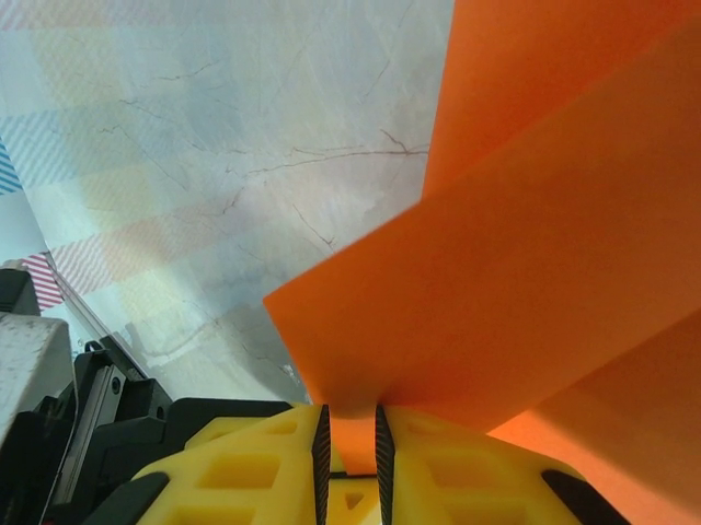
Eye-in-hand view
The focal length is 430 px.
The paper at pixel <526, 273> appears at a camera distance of 7.0 cm.
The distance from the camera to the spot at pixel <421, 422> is 7.8 cm.
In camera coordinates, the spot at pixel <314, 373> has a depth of 9.2 cm.
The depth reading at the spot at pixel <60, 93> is 24.7 cm.
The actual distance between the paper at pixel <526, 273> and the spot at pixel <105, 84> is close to 20.2 cm.
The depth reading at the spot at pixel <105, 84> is 19.2 cm.
